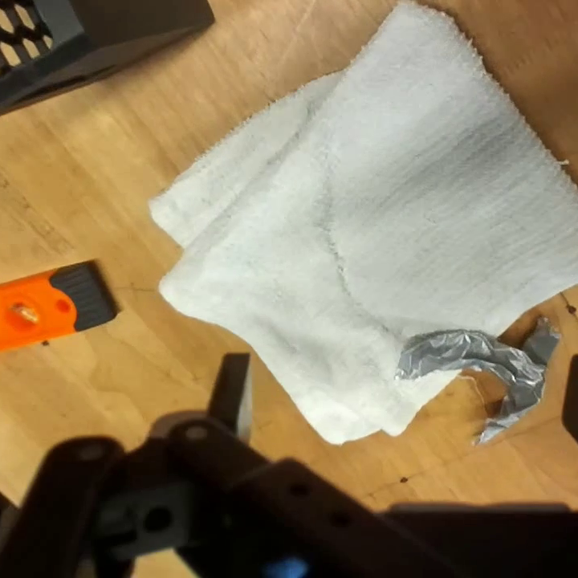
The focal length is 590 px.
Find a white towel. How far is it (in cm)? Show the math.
Location: (380, 219)
Edge pixels: (245, 339), (528, 125)
Size in pixels = √((528 − 245)² + (339 − 125)²) = 355 px
Physical size ≈ 19.5 cm
Distance from the camera = focal length × physical size ÷ size in pixels = 590 × 19.5 ÷ 355 = 32.4 cm
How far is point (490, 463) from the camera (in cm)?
39.4
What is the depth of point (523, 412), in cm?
35.5
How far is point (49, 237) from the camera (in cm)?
36.6
